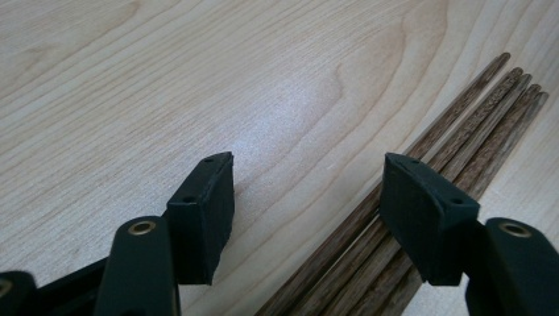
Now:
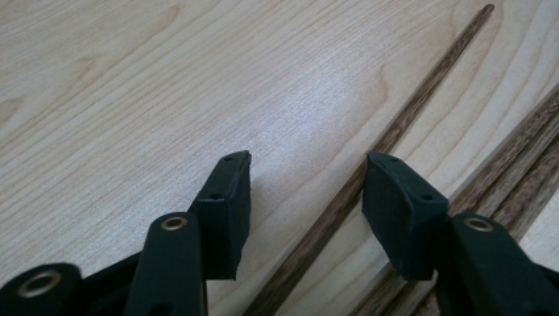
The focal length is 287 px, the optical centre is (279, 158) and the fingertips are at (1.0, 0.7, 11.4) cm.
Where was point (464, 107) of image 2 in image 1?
[413, 105]
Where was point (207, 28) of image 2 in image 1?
[168, 24]
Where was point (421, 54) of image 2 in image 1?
[374, 56]
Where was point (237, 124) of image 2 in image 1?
[195, 118]
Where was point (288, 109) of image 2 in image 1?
[247, 104]
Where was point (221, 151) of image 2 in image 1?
[177, 144]
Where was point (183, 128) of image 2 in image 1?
[139, 121]
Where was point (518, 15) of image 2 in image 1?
[460, 25]
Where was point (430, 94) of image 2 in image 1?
[382, 92]
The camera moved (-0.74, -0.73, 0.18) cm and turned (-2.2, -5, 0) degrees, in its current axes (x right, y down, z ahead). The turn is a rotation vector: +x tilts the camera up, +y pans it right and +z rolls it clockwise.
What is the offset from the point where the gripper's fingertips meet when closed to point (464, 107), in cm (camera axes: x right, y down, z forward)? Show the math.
In image 1: (413, 105)
Lens distortion: small
Without the rotation = (413, 105) rotated by (2.2, 5, 0) degrees = (446, 91)
Disparity in x = 446 - 464 = -18 px
Pixels from centre = 446 - 279 = 167 px
Depth = (focal length * move right - pixels from centre * move ahead) / disparity = (287 * (-0.74) - 167 * 0.18) / (-18) = (-212.38 - 30.06) / (-18) = -242.44 / (-18) = 13.5 cm
Right of the camera = (x - centre x) * depth / focal length = (464 - 279) * 13.5 / 287 = 8.7 cm
Down from the camera = (y - centre y) * depth / focal length = (107 - 158) * 13.5 / 287 = -2.4 cm
From the fingertips = (right, down, depth) - fingertips = (8.7, -2.4, 13.5) - (1.0, 0.7, 11.4) = (7.7, -3.1, 2.1) cm
Would closing now pinch that exact spot? no
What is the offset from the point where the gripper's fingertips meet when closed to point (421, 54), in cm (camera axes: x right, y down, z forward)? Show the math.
In image 1: (374, 56)
Lens distortion: small
Without the rotation = (374, 56) rotated by (2.2, 5, 0) degrees = (404, 40)
Disparity in x = 404 - 421 = -17 px
Pixels from centre = 404 - 279 = 125 px
Depth = (focal length * move right - pixels from centre * move ahead) / disparity = (287 * (-0.74) - 125 * 0.18) / (-17) = (-212.38 - 22.5) / (-17) = -234.88 / (-17) = 13.8 cm
Right of the camera = (x - centre x) * depth / focal length = (421 - 279) * 13.8 / 287 = 6.8 cm
Down from the camera = (y - centre y) * depth / focal length = (54 - 158) * 13.8 / 287 = -5.0 cm
From the fingertips = (right, down, depth) - fingertips = (6.8, -5.0, 13.8) - (1.0, 0.7, 11.4) = (5.8, -5.7, 2.4) cm
Would closing now pinch that exact spot? no
